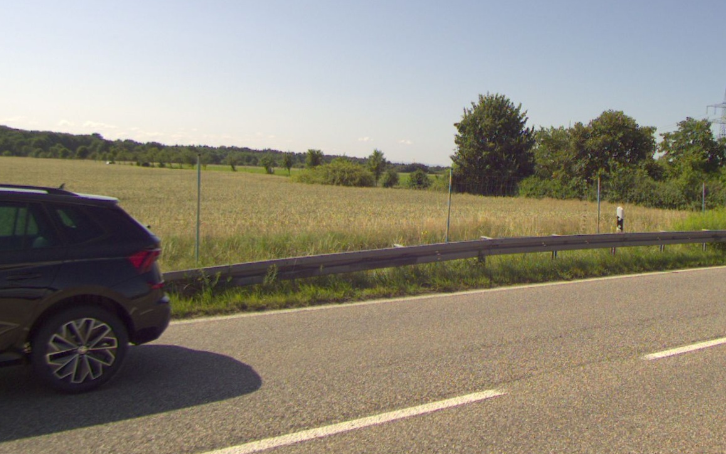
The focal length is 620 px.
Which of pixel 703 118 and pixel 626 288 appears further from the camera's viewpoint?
pixel 703 118

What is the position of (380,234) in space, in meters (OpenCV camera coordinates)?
(0.54, 0.19, 17.19)

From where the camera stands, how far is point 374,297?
9.22 m

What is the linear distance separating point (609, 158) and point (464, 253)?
3929 centimetres

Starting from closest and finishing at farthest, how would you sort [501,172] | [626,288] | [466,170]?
[626,288], [501,172], [466,170]

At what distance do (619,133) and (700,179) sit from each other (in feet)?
28.7

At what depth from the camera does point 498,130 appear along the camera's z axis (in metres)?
57.1

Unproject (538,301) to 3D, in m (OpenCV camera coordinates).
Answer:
(2.59, 1.05, 8.92)

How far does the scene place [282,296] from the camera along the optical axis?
19.2 ft

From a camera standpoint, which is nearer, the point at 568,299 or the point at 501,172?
the point at 568,299

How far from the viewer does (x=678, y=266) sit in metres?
12.9

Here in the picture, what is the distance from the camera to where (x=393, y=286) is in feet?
31.4

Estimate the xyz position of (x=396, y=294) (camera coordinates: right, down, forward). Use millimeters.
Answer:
(529, 972, 9358)

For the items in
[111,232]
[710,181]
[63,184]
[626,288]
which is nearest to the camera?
[111,232]

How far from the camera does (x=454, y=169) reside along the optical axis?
61.5 m

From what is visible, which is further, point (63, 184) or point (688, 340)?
point (63, 184)

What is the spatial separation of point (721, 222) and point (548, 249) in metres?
7.07

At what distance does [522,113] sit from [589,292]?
52203mm

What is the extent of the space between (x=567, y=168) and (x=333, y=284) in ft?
149

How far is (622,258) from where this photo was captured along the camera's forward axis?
12.8m

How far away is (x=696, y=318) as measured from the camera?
7.71 metres

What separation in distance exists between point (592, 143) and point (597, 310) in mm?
42297

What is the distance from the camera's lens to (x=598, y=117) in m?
49.4
